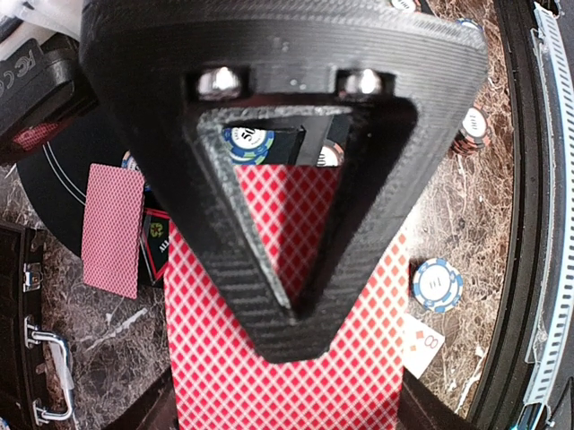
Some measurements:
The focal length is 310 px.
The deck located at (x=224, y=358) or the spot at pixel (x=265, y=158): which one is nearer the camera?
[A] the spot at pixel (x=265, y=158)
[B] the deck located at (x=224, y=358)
[B]
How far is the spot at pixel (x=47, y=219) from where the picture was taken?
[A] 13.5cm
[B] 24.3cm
[B]
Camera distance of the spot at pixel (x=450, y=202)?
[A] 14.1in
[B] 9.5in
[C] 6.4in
[B]
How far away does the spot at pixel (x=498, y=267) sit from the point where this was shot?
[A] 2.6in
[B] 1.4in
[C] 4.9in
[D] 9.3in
[D]
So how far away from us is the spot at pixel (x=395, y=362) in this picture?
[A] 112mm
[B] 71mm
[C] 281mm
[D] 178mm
[B]
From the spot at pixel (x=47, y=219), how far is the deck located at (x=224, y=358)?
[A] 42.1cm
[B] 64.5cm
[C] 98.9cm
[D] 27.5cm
[D]
